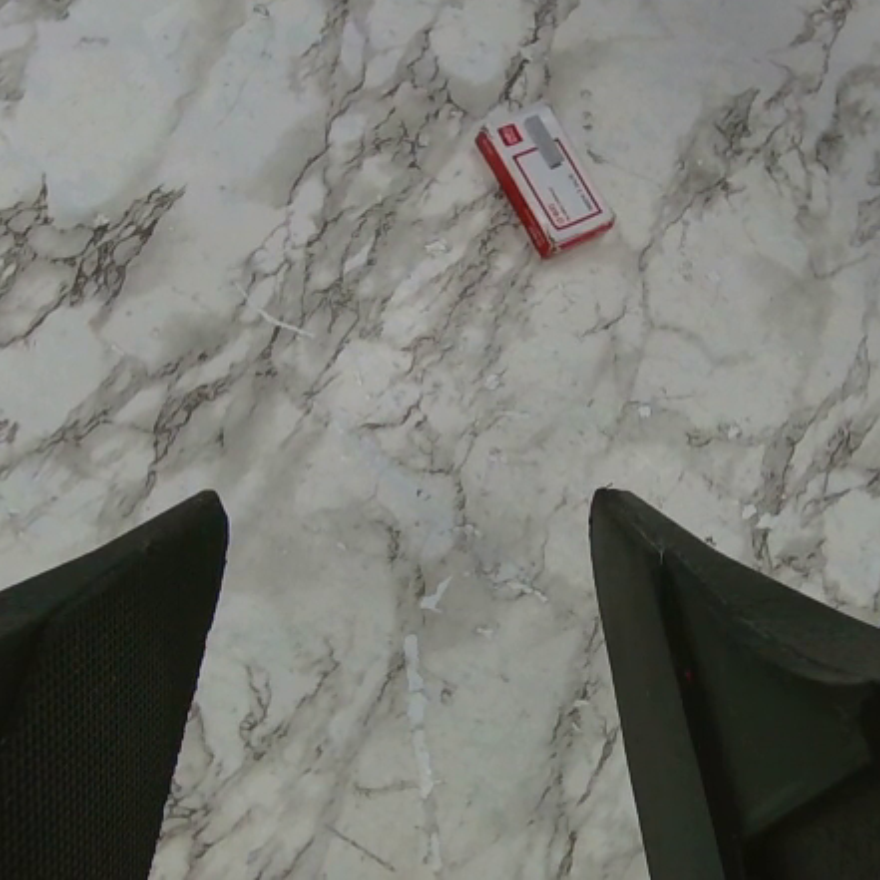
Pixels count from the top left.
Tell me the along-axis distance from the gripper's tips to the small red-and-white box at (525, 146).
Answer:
25.1cm.
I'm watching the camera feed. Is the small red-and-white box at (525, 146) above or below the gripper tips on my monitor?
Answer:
Above.
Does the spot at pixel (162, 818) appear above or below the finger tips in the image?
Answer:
Below.
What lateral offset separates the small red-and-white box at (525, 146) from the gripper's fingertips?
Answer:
4.7cm right.
